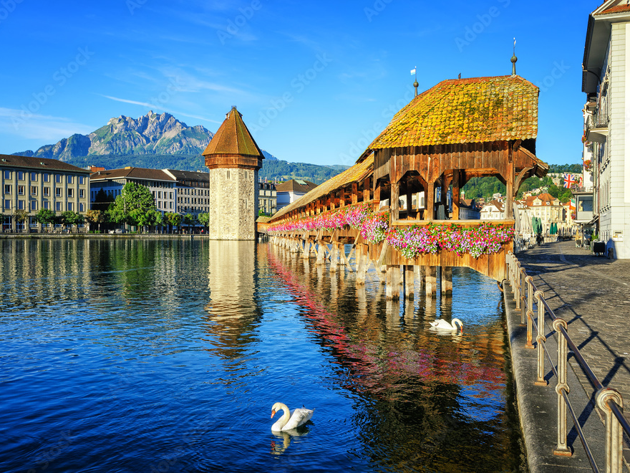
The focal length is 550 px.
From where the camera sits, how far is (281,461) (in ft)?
23.7

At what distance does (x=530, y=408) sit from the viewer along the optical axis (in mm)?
6154

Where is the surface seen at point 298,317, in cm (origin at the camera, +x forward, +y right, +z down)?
(1837, -56, 273)

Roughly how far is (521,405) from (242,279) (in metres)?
25.8

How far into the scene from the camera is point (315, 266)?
41.2 meters

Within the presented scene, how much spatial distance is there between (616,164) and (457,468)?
31.1m

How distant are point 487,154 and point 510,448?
33.8ft

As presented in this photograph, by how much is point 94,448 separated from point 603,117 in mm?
39165

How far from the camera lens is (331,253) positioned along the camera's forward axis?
112 ft

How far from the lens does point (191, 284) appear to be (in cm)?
2899

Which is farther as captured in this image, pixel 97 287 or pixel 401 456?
pixel 97 287

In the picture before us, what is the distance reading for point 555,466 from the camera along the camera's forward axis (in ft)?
15.6

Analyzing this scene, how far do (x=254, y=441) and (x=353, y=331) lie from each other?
7991mm

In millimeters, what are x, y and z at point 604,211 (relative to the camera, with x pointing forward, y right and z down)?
(36910, 19915, -1750)

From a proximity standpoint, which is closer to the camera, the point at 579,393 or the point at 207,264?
the point at 579,393

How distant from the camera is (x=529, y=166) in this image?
15.6 m

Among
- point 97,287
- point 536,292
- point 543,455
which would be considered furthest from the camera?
point 97,287

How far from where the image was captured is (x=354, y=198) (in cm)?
2578

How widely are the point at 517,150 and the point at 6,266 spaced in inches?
1385

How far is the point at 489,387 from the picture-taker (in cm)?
991

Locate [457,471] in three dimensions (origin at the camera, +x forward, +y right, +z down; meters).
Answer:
(6.67, 1.75, 2.89)

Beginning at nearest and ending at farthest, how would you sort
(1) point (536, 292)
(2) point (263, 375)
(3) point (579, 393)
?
(3) point (579, 393)
(1) point (536, 292)
(2) point (263, 375)

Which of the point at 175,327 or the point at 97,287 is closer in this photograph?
the point at 175,327
